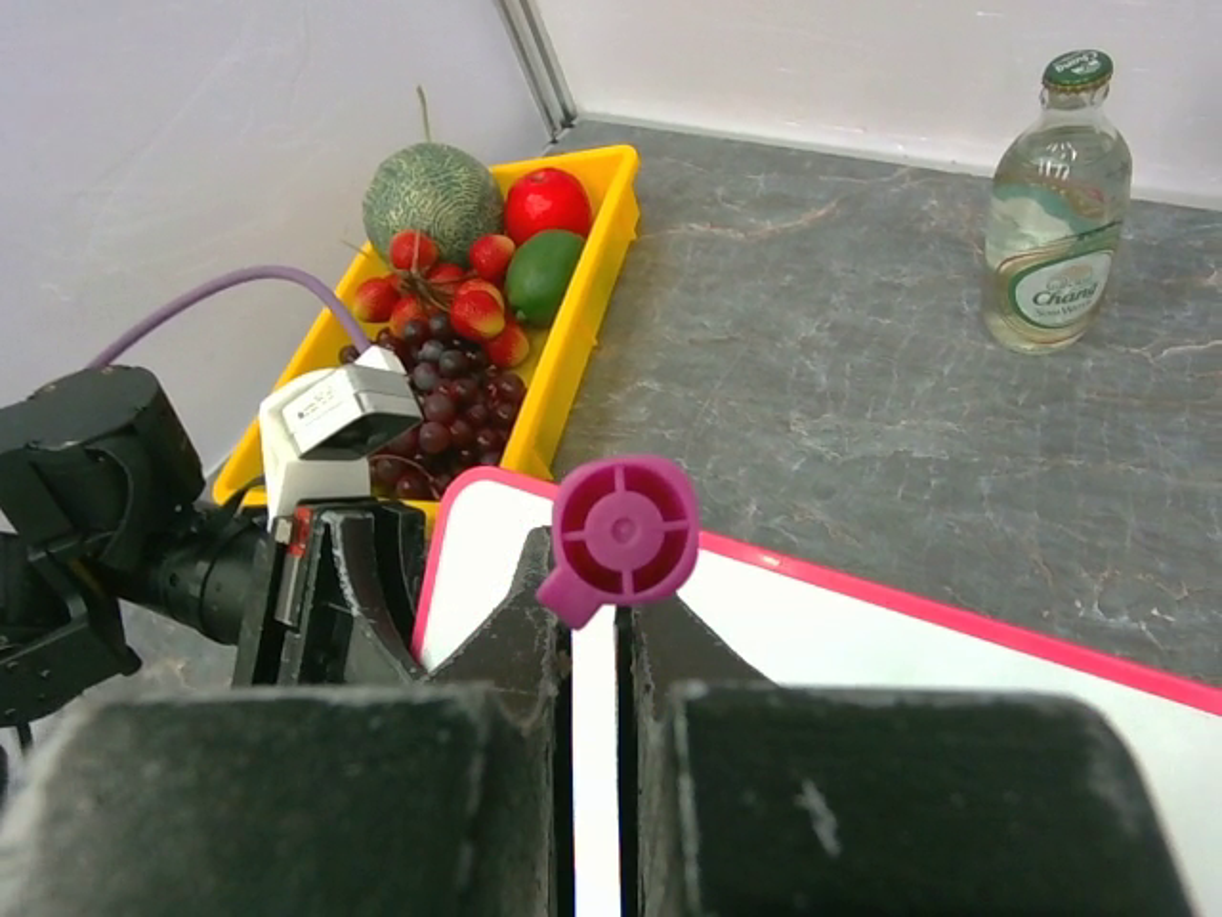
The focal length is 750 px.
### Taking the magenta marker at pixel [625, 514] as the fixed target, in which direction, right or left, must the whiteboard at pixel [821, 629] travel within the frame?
left

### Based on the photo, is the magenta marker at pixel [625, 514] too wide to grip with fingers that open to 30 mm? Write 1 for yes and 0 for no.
0

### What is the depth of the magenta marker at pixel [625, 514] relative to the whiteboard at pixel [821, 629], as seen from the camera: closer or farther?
closer

